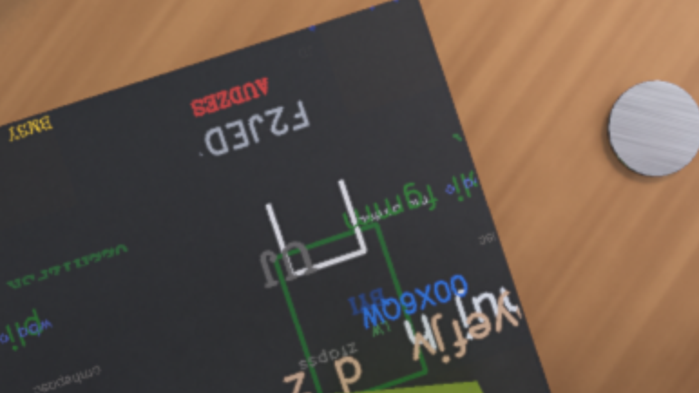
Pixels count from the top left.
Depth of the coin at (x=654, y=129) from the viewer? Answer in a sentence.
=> The photo places the coin at (x=654, y=129) at a depth of 6.5 inches.
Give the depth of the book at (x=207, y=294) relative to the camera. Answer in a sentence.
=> The depth of the book at (x=207, y=294) is 6.3 inches.
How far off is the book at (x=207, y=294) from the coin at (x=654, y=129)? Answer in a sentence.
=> The direct distance between the coin at (x=654, y=129) and the book at (x=207, y=294) works out to 4.2 inches.
